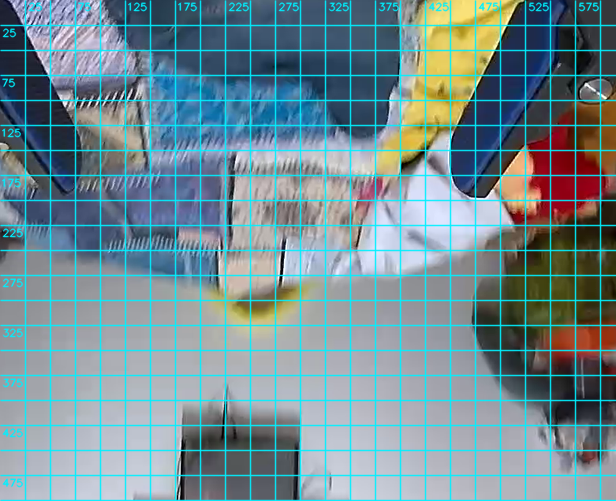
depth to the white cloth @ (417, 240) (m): 0.97
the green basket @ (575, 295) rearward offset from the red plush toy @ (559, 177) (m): 0.79
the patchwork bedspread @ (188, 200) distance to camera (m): 0.87
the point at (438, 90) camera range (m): 0.57
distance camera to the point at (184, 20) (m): 0.41
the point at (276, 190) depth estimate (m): 0.84
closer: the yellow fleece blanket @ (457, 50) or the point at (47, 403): yellow fleece blanket @ (457, 50)
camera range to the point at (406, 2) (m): 0.43
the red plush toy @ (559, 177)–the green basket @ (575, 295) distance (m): 0.98
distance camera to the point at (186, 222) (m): 0.92
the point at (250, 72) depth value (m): 0.50
